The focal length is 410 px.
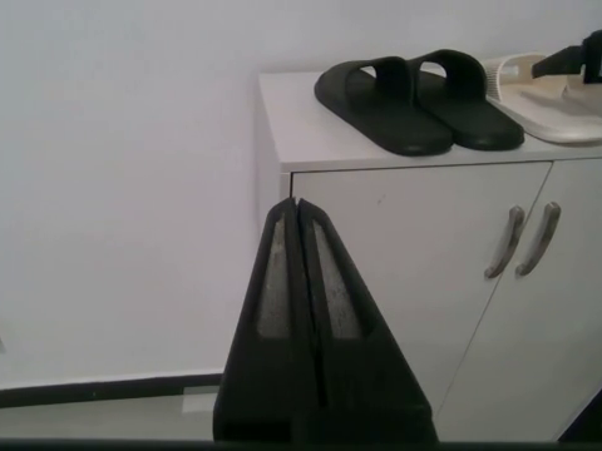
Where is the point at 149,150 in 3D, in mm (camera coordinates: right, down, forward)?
(-225, -112, 594)

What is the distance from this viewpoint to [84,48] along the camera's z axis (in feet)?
1.66

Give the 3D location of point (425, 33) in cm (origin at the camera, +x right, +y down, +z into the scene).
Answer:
(17.1, -26.6, 58.3)

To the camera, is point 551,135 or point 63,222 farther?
point 63,222

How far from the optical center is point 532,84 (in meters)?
0.47

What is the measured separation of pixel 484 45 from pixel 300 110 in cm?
34.4

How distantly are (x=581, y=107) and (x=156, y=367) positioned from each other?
847mm

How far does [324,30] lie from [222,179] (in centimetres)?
25.8

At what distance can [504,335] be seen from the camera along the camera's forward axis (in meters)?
0.54

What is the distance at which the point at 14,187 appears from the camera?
1.926ft

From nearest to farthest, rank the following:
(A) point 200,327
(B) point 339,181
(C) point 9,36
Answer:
(B) point 339,181, (C) point 9,36, (A) point 200,327

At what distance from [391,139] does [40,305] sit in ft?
2.30

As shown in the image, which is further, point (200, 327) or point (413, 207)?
point (200, 327)

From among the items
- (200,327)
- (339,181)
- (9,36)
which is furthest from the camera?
(200,327)

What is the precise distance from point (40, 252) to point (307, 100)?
0.52 m

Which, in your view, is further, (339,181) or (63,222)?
(63,222)

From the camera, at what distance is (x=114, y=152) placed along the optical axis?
0.59 m

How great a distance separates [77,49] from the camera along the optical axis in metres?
0.51

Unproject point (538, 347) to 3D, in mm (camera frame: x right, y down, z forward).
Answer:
(311, 161, 564)

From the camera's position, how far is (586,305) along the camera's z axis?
52.6 cm

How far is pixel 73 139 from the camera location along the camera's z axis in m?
0.56

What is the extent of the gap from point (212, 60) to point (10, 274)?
0.51 metres

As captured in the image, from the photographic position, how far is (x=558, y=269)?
18.87 inches
